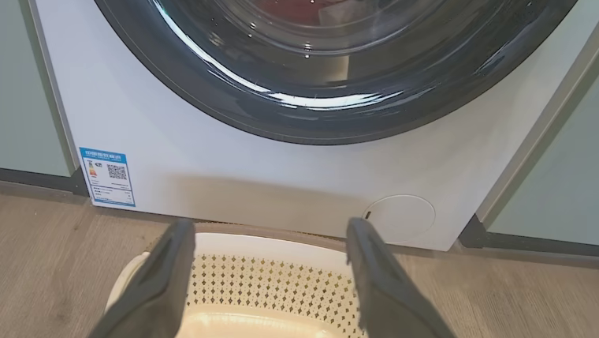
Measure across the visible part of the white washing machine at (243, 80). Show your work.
Actual span ≈ 62.6 cm
Edge pixels: (52, 80), (560, 80)
Apparent span = 560 − 52 = 508 px
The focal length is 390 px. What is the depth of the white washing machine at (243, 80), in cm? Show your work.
Distance from the camera = focal length × actual span ÷ apparent span = 390 × 62.6 ÷ 508 = 48.1 cm
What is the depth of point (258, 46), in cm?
43.9
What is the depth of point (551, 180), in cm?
55.8
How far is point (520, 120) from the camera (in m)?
0.487
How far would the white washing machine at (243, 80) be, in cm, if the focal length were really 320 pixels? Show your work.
Distance from the camera = focal length × actual span ÷ apparent span = 320 × 62.6 ÷ 508 = 39.4 cm
